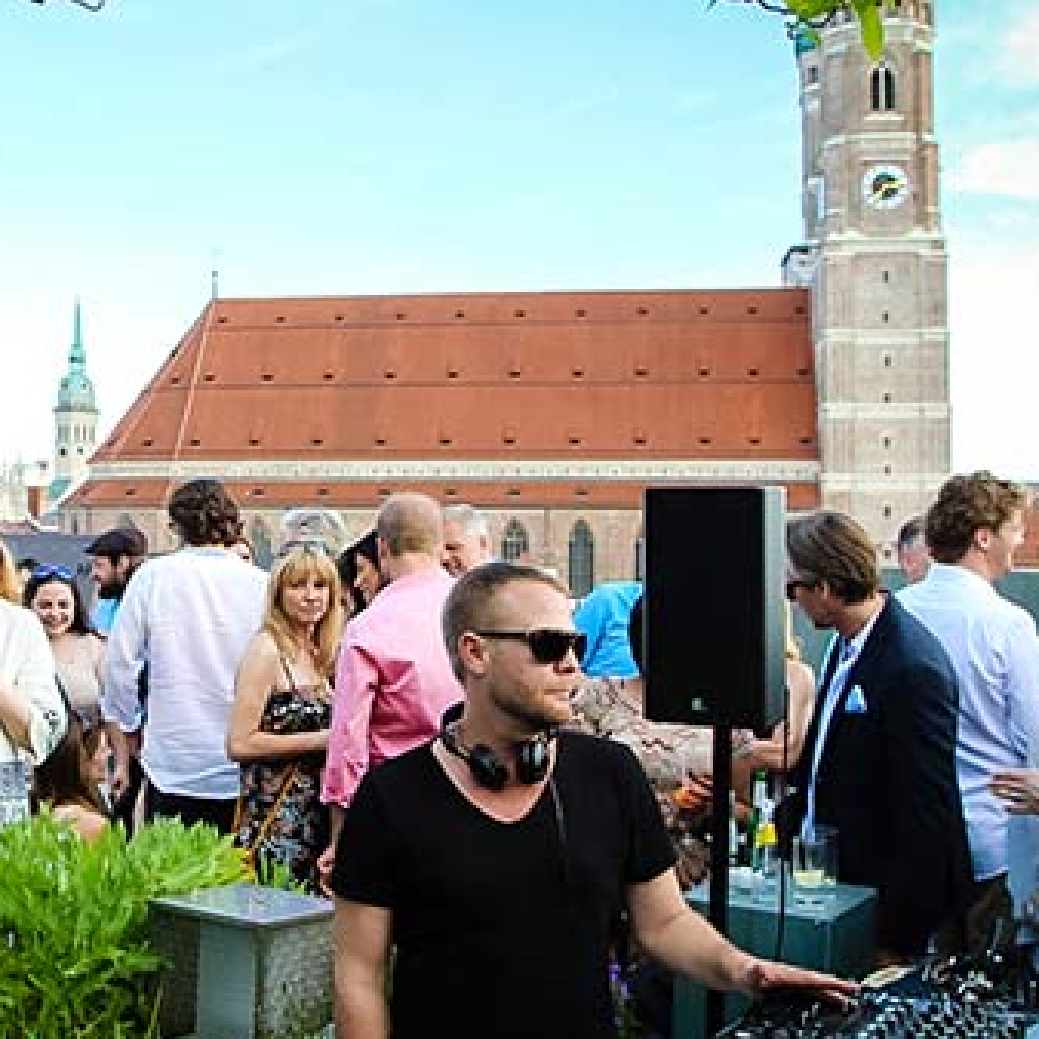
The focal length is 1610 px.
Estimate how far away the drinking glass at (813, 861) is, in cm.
416.4
